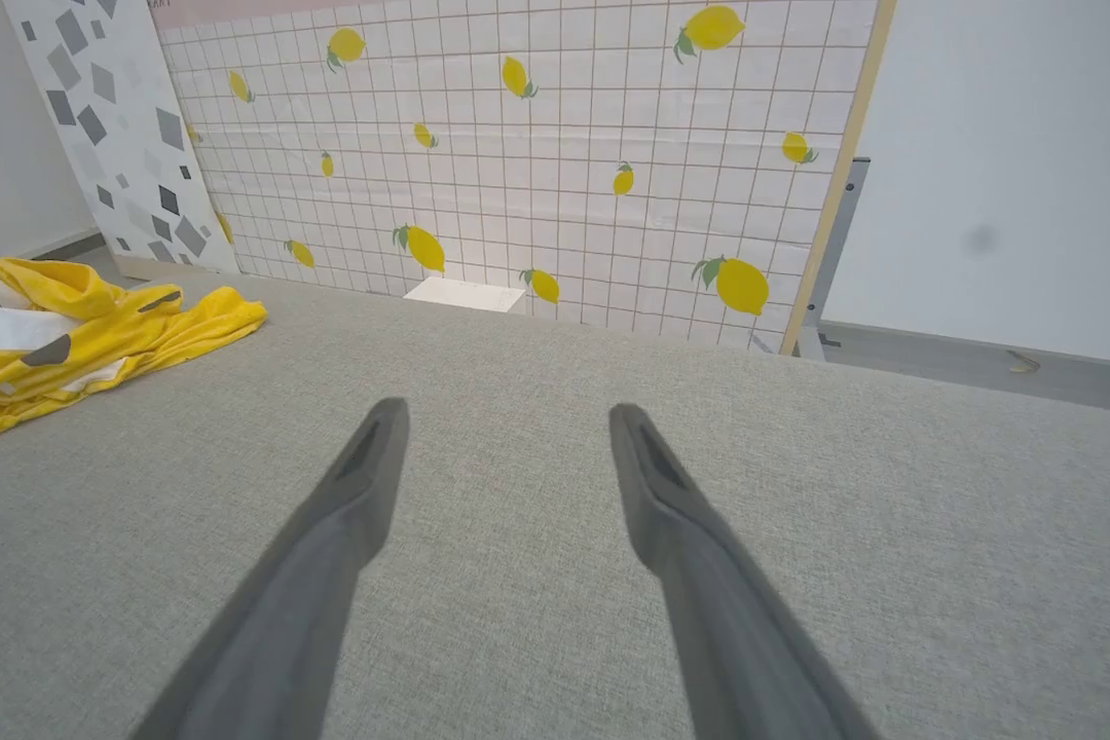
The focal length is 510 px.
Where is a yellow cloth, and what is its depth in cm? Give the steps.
Position in the image: (135, 330)
Opposite edges: (64, 262), (112, 387)
Size in the image = sqrt((112 - 64)^2 + (387 - 262)^2) = 134 px
True size: about 9.3 cm
Distance = focal length * true size / size in the image = 510 * 9.3 / 134 = 35.4 cm
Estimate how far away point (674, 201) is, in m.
0.794
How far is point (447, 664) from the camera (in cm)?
19.1
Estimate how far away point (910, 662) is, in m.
0.181
